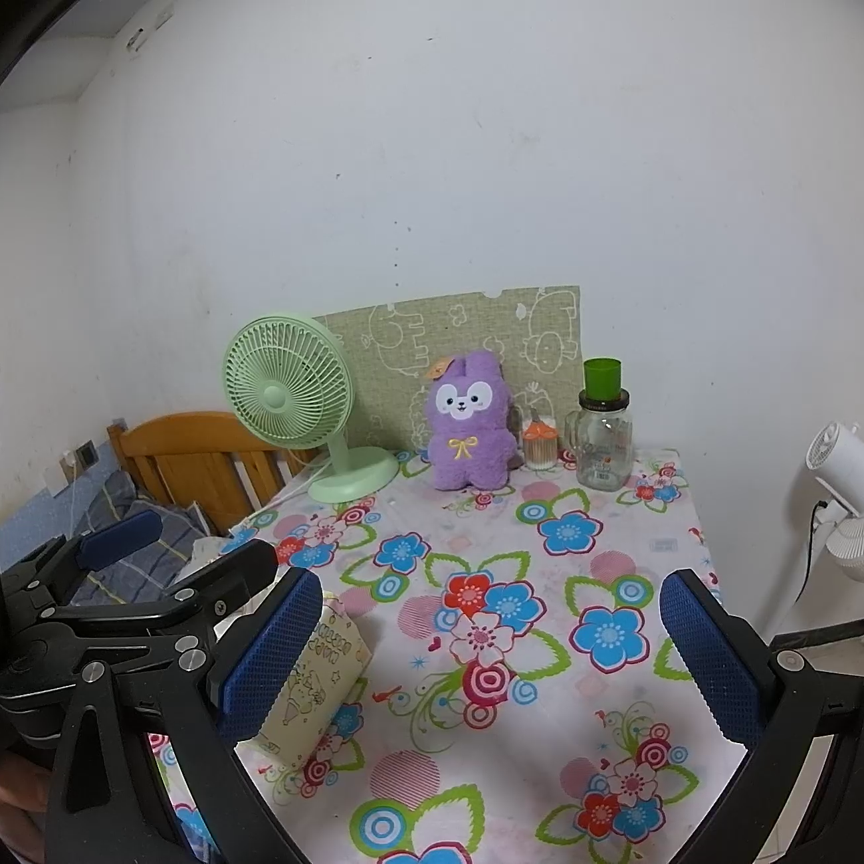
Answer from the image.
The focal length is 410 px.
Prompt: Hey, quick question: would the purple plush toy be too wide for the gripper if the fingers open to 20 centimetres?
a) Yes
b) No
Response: b

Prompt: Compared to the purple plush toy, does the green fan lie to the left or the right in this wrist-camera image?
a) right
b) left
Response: b

